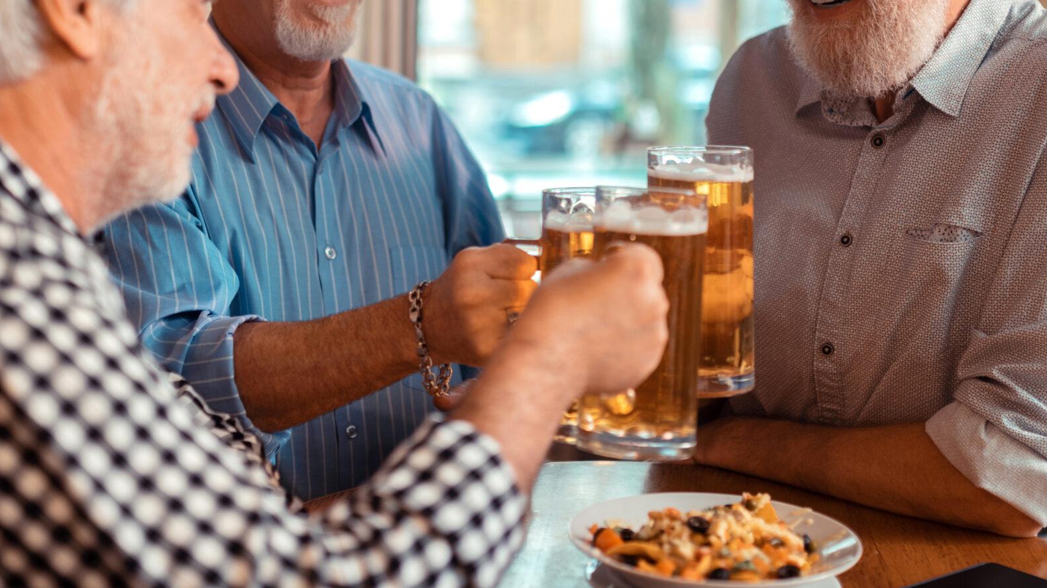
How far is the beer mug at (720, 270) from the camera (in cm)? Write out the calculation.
Opposite edges: (699, 147), (707, 397)
Real span: about 27.3 cm
Apparent span = sqrt((707 - 699)^2 + (397 - 147)^2) = 250 px
Focal length: about 1350 px
Depth = focal length * real span / apparent span = 1350 * 27.3 / 250 = 147.4 cm
